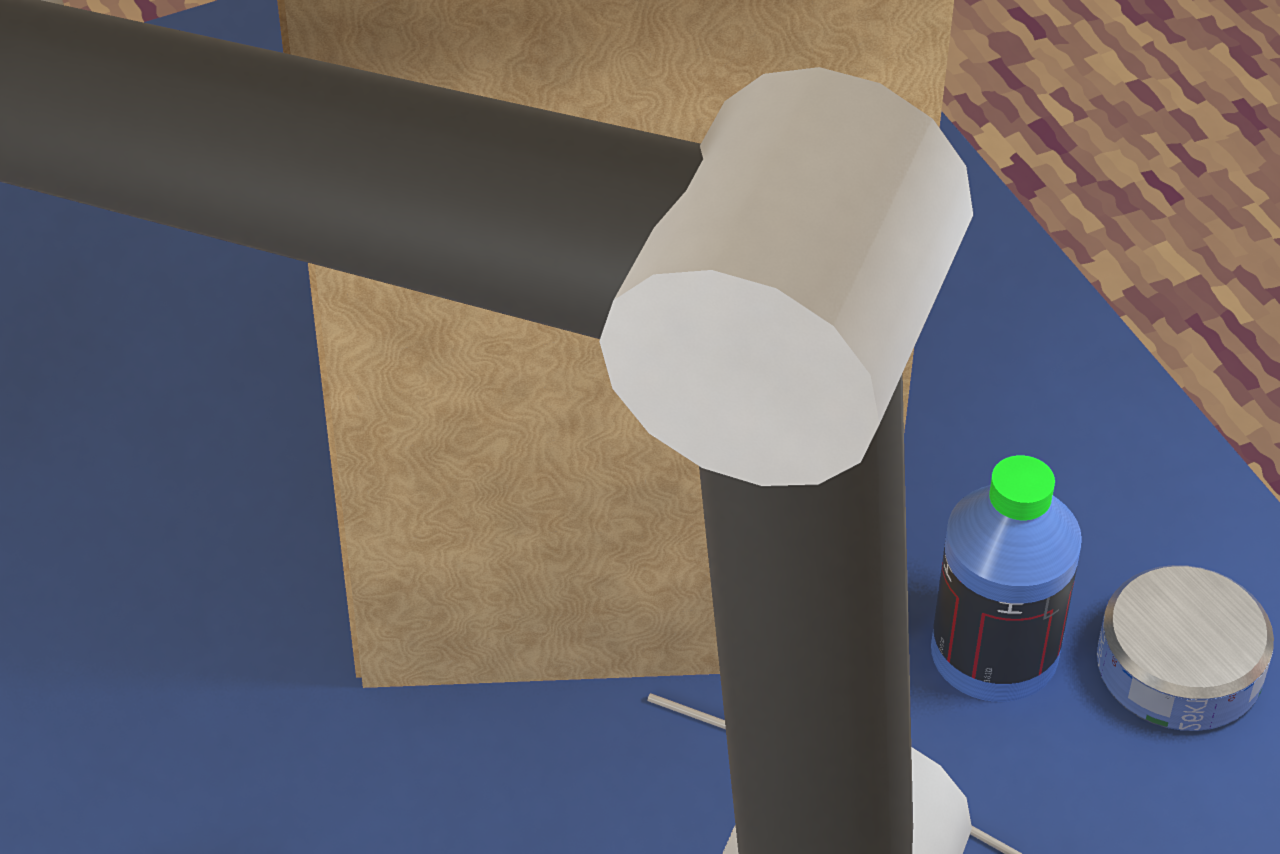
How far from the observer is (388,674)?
1393mm

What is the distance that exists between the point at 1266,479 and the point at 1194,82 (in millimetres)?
544

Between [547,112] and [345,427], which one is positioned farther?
[345,427]

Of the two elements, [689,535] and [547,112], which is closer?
[547,112]

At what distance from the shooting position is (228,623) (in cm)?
142.8

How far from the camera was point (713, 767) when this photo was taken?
1.369 metres

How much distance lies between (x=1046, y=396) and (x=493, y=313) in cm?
44.3

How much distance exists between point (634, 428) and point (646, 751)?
195mm

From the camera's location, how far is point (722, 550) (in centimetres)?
96.9

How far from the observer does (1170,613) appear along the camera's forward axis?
1.391 meters

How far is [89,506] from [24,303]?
163 millimetres

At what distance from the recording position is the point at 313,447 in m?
1.509

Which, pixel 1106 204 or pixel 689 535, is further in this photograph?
pixel 1106 204

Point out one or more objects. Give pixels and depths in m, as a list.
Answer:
- can [1184, 647]: 1.377 m

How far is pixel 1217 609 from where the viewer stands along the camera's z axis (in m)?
1.393

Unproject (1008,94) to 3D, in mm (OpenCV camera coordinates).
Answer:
(379, -342, 2838)

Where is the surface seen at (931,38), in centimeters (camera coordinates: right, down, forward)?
(11.6, -15.5, 110.2)

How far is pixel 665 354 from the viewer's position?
875 millimetres
